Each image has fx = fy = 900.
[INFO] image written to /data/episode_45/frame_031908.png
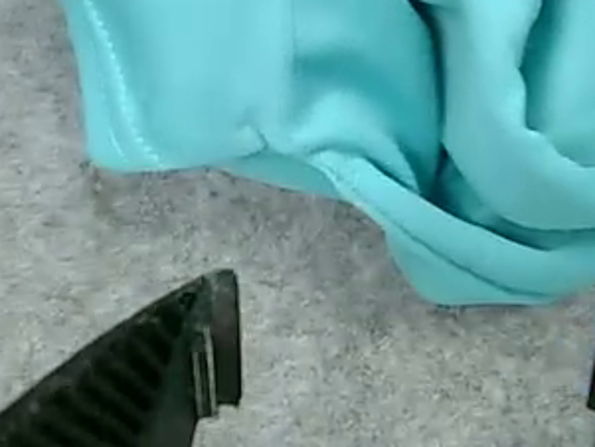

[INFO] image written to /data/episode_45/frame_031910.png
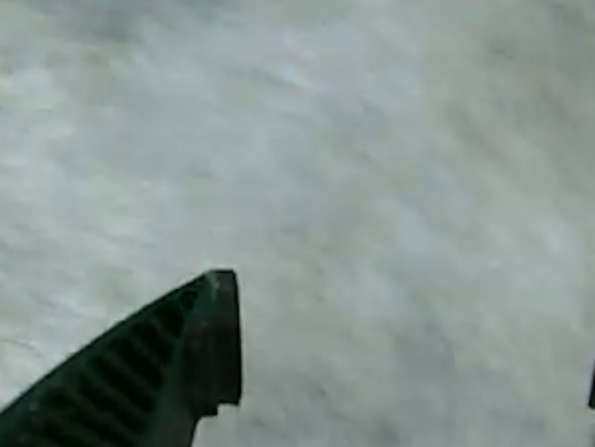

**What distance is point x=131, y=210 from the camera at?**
218 mm

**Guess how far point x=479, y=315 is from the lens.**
237 mm

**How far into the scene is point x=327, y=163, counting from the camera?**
214 mm

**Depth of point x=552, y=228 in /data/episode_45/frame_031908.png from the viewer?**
195 mm

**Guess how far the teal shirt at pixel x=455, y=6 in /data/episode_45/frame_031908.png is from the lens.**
164 mm

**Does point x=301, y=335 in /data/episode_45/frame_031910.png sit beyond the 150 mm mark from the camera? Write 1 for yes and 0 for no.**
1

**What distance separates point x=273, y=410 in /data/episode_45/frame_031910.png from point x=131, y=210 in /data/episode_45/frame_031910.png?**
71 mm

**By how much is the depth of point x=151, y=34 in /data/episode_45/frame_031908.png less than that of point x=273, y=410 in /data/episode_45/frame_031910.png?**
86 mm

